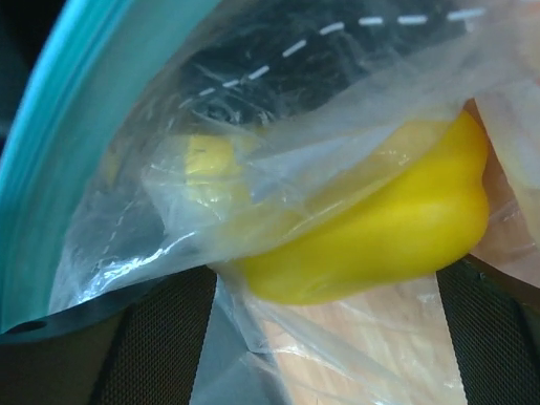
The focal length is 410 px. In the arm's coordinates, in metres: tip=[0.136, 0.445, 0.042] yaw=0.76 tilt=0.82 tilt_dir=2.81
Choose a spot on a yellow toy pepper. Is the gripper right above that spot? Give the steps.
Yellow toy pepper: at (426, 218)
Where the gripper would land: (327, 257)
Error right in the picture ≈ 0.042 m
Error up in the picture ≈ 0.022 m
Picture right, in the arm's axes = (cos(yaw), sin(yaw)) = (cos(0.76), sin(0.76)) = (0.725, 0.689)
Picture up, in the arm's axes = (-sin(yaw), cos(yaw)) = (-0.689, 0.725)
Move = error right × picture right + error up × picture up = 0.042 × (0.725, 0.689) + 0.022 × (-0.689, 0.725) = (0.015, 0.045) m
New position = tip + move = (0.136, 0.445) + (0.015, 0.045) = (0.151, 0.490) m
Distance to move = √(0.015² + 0.045²) = 0.047 m
Lined up (within 0.02 m)? 0.047 ≥ 0.02, so no
